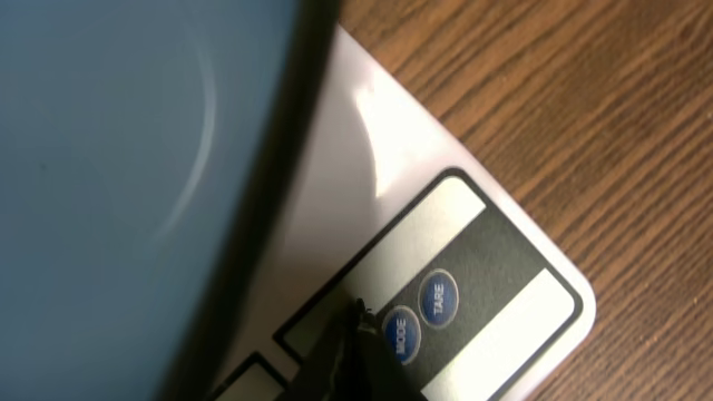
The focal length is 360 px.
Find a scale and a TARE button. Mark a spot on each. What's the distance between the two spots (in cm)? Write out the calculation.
Scale: pixel (407, 235), depth ≈ 9.8 cm
TARE button: pixel (439, 289), depth ≈ 9.8 cm
Offset across the image ≈ 1.7 cm
Depth offset = 9.8 − 9.8 = 0.0 cm
Total distance = √(offset across the image² + depth offset²) = √(1.7² + 0.0²) = 1.7 cm
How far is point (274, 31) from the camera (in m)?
0.10
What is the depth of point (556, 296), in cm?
9.9
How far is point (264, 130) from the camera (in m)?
0.10
